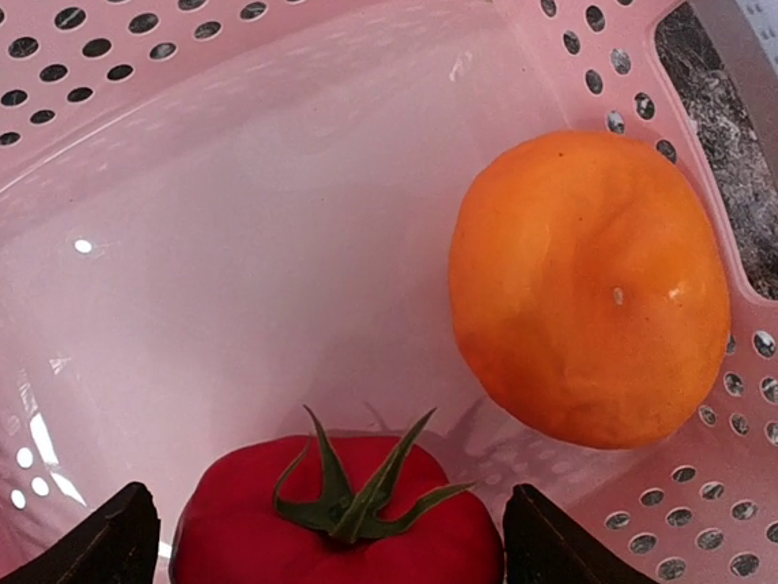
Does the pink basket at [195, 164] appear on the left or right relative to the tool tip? left
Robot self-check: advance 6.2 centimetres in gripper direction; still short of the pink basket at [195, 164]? yes
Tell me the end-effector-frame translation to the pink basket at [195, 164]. left: 4.3 centimetres / up: 5.9 centimetres / forward: 8.2 centimetres
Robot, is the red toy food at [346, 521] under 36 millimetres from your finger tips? yes
